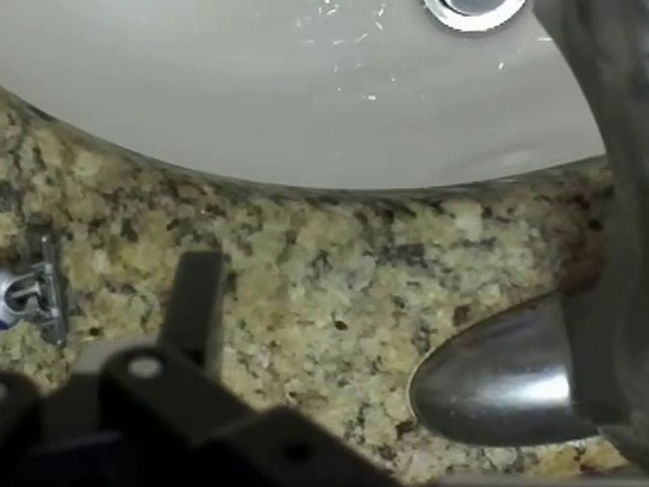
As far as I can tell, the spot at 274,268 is 281 mm from the camera.
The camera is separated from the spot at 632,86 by 194 mm.
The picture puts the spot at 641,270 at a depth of 222 mm.
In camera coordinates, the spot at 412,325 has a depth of 289 mm.
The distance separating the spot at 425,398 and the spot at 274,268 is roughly 67 mm.
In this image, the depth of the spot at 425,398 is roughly 295 mm.
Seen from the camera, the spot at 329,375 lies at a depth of 296 mm.
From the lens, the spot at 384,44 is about 274 mm away.
